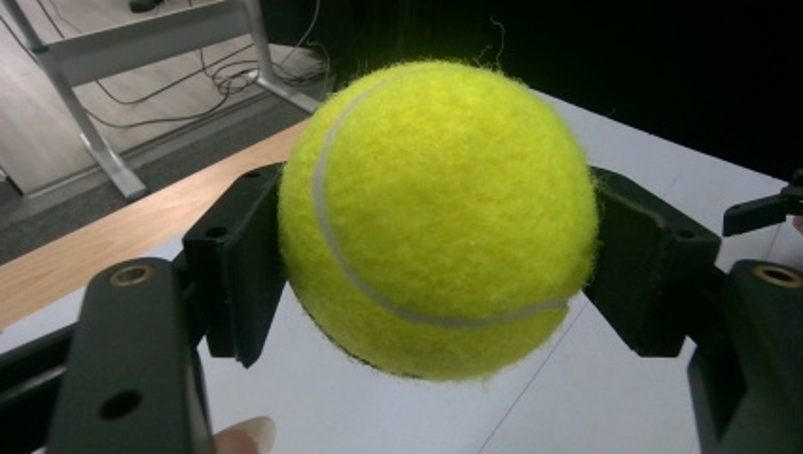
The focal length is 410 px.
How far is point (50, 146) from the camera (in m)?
1.633
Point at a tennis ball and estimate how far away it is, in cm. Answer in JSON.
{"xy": [438, 205], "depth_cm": 7.6}
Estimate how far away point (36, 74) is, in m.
2.081
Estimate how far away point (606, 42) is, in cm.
87.6
